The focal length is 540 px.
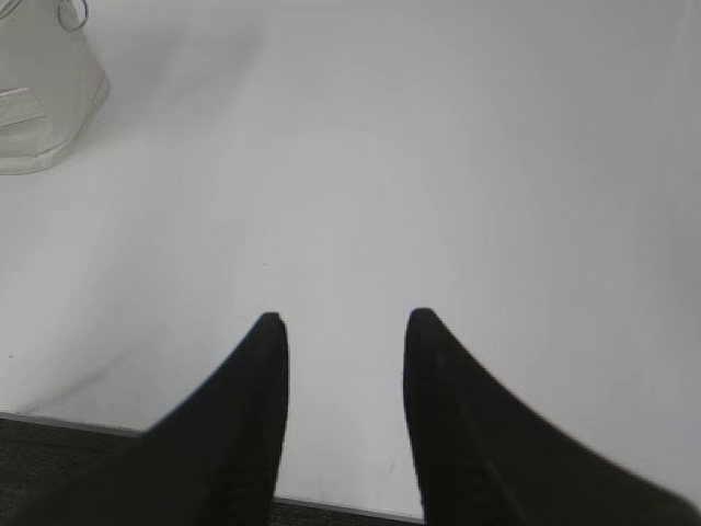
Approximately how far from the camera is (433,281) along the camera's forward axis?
40.9cm

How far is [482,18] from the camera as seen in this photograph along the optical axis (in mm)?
605

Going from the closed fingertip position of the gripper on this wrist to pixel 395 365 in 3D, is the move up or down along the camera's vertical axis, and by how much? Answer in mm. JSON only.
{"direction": "down", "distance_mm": 59}

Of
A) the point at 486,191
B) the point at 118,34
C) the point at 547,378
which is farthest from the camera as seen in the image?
the point at 118,34

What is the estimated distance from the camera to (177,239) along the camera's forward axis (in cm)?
44.2

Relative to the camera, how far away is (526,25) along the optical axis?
1.945ft

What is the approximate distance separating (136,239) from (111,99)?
0.192 meters

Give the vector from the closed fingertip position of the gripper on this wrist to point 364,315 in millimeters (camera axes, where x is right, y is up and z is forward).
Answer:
(9, -28, 274)

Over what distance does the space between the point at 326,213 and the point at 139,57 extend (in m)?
0.308

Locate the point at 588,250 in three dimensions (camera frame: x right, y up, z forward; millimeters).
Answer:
(183, -6, 419)

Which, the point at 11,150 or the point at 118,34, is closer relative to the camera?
the point at 11,150

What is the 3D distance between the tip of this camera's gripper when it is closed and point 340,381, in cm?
25.4

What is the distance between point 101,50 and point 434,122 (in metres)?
0.379

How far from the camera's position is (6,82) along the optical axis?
0.391 meters

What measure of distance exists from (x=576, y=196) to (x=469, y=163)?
93 millimetres

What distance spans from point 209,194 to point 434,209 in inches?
7.67

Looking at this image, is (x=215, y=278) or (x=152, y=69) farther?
(x=152, y=69)

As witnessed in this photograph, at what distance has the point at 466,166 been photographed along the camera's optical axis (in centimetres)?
47.6

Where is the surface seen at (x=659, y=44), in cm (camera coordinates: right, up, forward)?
(31.9, 20.7, 56.3)

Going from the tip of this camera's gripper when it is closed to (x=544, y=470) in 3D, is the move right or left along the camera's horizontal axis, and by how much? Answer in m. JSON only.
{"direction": "right", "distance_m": 0.024}

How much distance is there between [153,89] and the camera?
1.832 ft

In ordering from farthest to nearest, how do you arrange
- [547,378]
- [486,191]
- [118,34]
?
1. [118,34]
2. [486,191]
3. [547,378]

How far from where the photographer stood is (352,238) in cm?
43.6

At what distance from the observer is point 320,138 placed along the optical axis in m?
0.505

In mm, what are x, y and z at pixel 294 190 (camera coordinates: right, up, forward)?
(-51, 46, 469)

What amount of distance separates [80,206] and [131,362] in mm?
165

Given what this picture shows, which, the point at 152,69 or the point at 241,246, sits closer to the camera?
the point at 241,246
